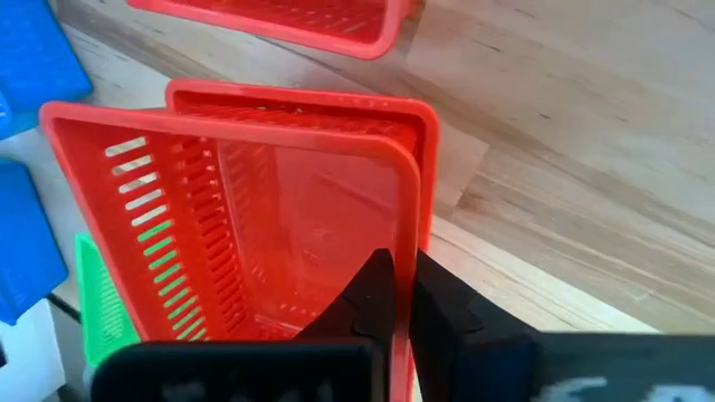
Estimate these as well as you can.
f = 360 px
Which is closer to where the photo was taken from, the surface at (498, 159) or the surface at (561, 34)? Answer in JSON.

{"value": "surface at (561, 34)"}

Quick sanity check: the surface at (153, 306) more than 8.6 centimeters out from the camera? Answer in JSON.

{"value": true}

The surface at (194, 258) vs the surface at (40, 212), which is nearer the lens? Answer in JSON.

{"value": "surface at (194, 258)"}

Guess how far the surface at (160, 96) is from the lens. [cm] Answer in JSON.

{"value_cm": 22.6}

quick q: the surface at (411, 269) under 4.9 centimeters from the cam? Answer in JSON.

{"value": false}

